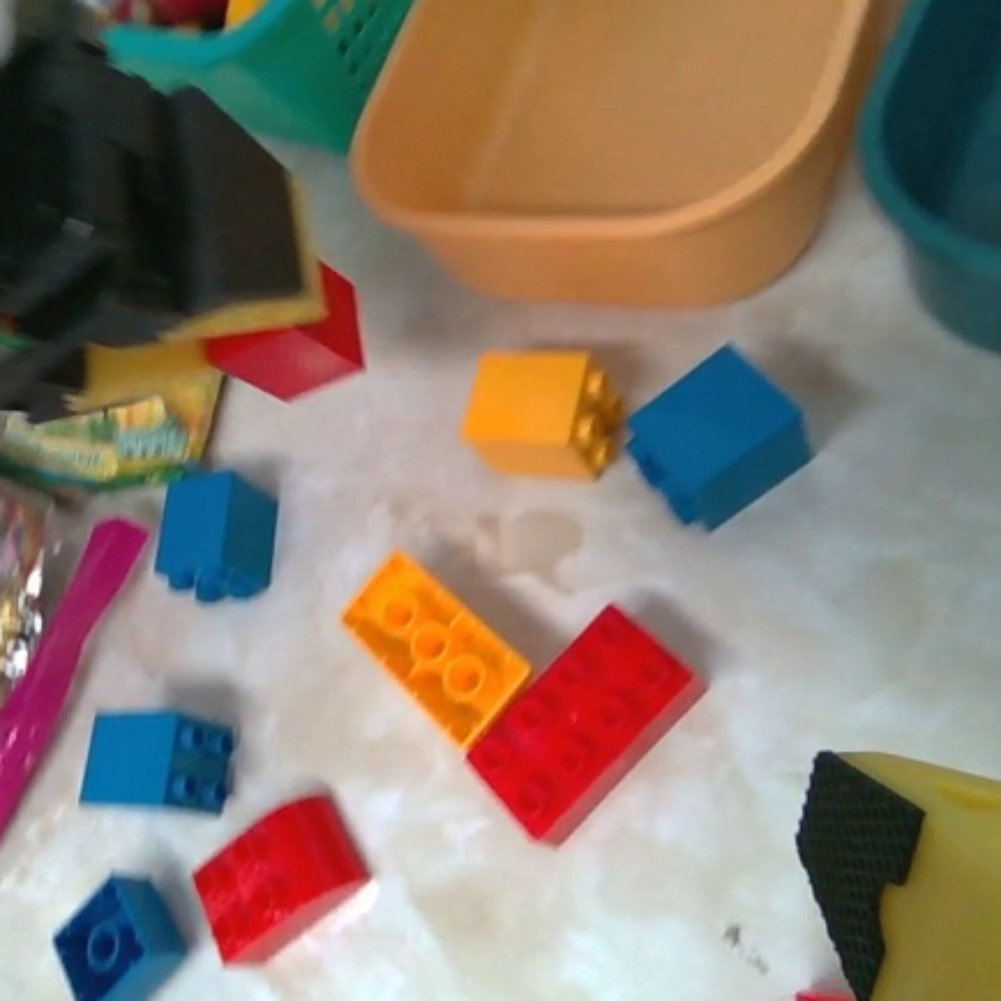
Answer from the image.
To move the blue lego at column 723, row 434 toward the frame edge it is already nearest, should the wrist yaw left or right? Left
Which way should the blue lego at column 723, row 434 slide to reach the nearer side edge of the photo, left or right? Right
